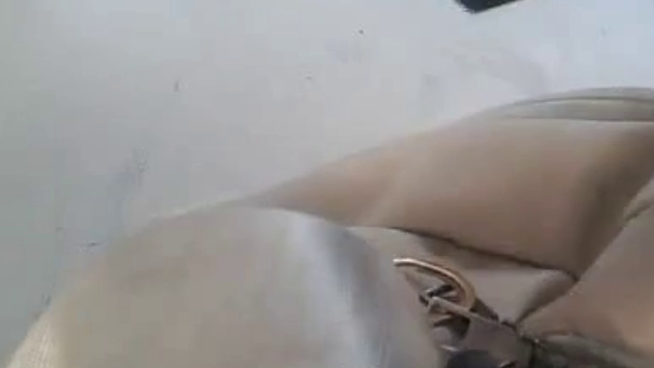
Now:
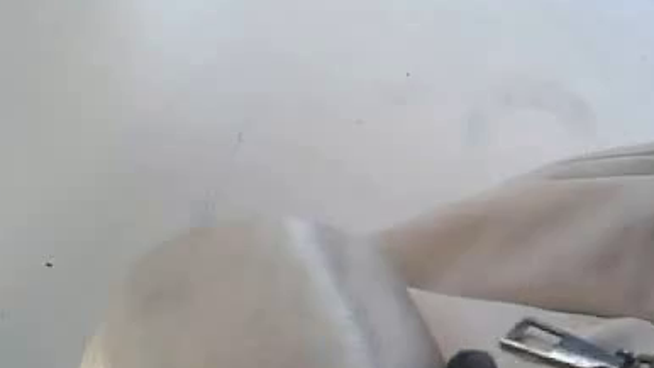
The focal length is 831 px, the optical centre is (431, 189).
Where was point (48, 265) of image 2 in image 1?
out of view
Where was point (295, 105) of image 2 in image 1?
[237, 55]
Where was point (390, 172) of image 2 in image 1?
[337, 130]
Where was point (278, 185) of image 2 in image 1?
[217, 139]
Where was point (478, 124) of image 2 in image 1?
[430, 86]
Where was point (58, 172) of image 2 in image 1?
out of view
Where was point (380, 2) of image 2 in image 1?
out of view
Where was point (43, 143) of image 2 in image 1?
out of view
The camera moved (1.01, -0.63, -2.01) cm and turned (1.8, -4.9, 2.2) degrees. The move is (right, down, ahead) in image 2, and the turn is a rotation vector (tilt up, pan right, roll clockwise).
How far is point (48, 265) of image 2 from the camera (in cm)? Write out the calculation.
Match in image 1: out of view, so can't triangulate
Estimated depth ≈ 37.1 cm
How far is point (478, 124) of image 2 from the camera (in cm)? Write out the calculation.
Match in image 1: (430, 86)
Lens distortion: small
Without the rotation = (430, 86) rotated by (-1.8, 4.9, -2.2) degrees = (498, 111)
Disparity in x = 498 - 478 = 20 px
Pixels from centre = 498 - 431 = 67 px
Depth = (focal length * move right - pixels from centre * move ahead) / disparity = (831 * 1.01 - 67 * (-2.01)) / 20 = (839.31 - (-134.67)) / 20 = 973.98 / 20 = 48.7 cm
